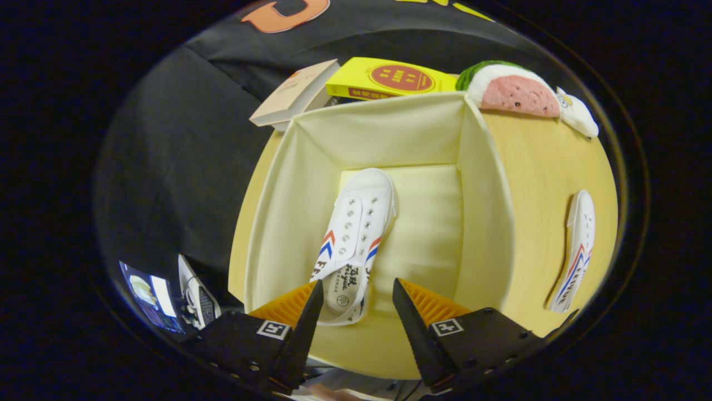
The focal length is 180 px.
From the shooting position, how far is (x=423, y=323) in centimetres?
6.8

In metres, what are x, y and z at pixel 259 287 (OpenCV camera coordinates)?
(-0.099, 0.091, 0.135)

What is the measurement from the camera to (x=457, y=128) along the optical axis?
16.9 cm

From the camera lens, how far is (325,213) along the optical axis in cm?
24.6

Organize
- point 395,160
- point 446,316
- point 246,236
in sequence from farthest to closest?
point 246,236
point 395,160
point 446,316

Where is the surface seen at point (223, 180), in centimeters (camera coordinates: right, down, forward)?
(-56.8, -11.9, 57.3)

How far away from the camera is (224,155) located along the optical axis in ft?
1.784

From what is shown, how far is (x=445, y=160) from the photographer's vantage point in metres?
0.236

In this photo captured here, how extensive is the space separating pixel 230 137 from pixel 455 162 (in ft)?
2.571

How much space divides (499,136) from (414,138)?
0.729ft

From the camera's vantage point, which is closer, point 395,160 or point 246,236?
point 395,160

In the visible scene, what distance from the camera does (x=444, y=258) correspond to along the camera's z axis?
0.211 meters

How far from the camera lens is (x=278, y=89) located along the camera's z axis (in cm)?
33.6

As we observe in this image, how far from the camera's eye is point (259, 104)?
57.3 centimetres

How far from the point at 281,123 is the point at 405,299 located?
0.390m

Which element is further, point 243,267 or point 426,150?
point 243,267

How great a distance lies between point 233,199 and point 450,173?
79.2cm

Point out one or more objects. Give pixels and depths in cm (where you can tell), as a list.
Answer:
- small white plush (578, 114)
- screen (149, 294)
- yellow book (389, 80): 26.2 cm
- cream fabric storage box (484, 222)
- beige book (291, 92): 29.1 cm
- watermelon-slice plush (512, 92)
